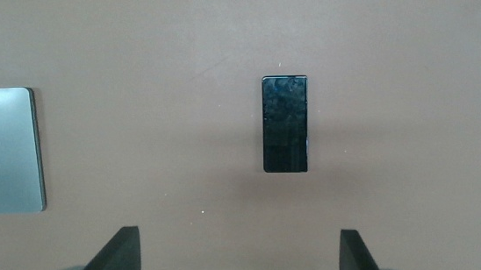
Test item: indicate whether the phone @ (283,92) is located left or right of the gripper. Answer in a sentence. That's right.
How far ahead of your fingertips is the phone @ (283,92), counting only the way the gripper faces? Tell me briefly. 38.9 cm along the approach axis.
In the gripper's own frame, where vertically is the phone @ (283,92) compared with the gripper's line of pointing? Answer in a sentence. I'd say 4.9 cm up.
